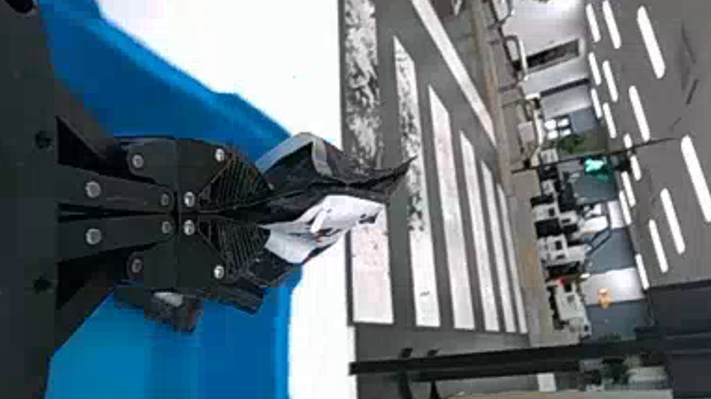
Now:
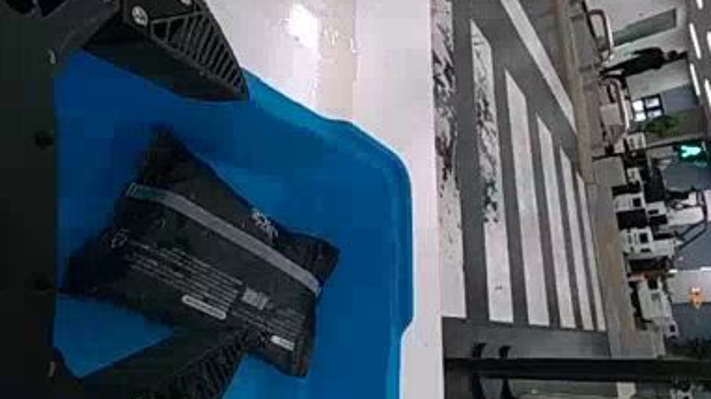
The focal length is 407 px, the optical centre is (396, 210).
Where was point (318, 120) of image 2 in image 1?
[204, 91]
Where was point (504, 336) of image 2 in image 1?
[431, 340]
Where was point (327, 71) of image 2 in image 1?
[226, 57]
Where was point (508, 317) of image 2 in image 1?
[435, 322]
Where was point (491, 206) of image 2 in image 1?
[416, 214]
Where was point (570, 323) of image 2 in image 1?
[493, 326]
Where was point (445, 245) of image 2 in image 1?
[368, 250]
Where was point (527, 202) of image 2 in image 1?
[451, 211]
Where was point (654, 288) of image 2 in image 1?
[569, 291]
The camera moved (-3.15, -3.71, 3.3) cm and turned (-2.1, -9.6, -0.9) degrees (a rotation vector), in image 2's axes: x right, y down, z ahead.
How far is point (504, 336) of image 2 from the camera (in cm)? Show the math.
In image 1: (431, 340)
Lens distortion: small
Corrected for the turn = (431, 340) rotated by (2.1, 9.6, 0.9) degrees = (499, 328)
Parallax in y = 328 − 336 = -8 px, too small to triangulate
Estimated depth ≈ 256.7 cm
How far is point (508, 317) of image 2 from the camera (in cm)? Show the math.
In image 1: (435, 322)
Lens distortion: small
Corrected for the turn = (435, 322) rotated by (2.1, 9.6, 0.9) degrees = (503, 310)
Parallax in y = 310 − 317 = -7 px, too small to triangulate
Estimated depth ≈ 266.0 cm
